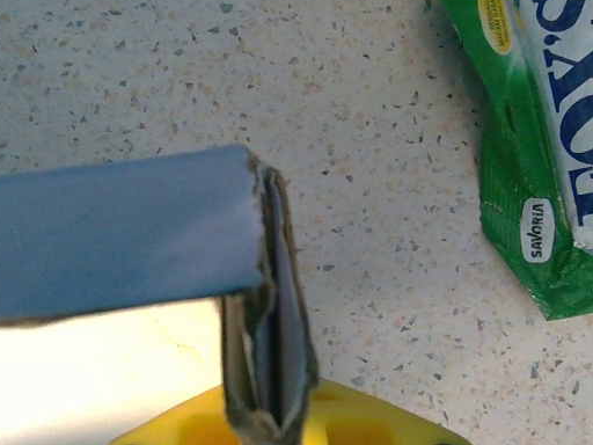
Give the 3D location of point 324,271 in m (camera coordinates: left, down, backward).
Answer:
(-0.009, 0.017, -0.153)

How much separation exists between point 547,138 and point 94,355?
0.162 meters

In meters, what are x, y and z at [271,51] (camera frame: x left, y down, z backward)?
(0.009, -0.059, -0.157)

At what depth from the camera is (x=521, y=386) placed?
0.158 m

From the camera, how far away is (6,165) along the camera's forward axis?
0.474ft

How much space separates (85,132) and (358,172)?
93 mm

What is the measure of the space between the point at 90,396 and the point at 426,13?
174mm

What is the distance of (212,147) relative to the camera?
14.9 centimetres

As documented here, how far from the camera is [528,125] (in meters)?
0.150

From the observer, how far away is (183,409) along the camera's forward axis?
7.3 cm

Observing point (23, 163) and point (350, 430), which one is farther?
point (23, 163)

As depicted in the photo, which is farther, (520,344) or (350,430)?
(520,344)

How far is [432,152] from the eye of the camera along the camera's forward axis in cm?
16.1

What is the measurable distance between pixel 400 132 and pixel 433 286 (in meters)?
0.055

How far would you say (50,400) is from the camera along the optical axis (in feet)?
0.459

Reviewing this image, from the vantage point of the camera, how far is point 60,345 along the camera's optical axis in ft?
0.458

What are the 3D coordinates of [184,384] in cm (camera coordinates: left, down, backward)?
(3.6, 5.3, -14.5)

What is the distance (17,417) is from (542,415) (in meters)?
0.175

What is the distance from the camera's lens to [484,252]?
0.525ft
